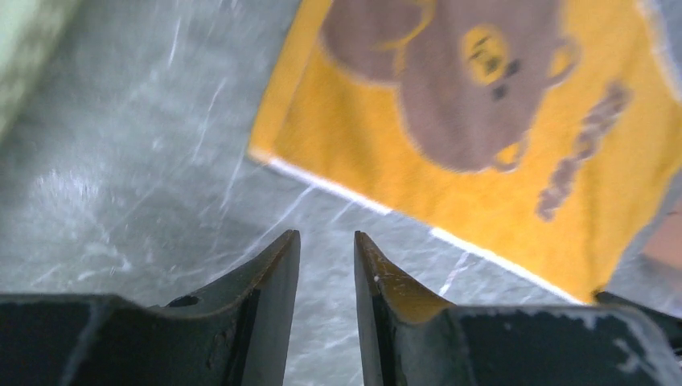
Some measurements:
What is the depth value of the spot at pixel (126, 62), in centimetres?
15.4 centimetres.
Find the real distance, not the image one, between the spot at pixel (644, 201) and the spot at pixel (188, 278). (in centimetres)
51.9 centimetres.
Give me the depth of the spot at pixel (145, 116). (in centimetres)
16.5 centimetres.
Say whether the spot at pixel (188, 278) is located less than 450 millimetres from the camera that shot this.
Yes.
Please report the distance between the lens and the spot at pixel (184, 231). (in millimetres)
193 millimetres.
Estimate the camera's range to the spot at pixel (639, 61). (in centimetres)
31.9 centimetres.
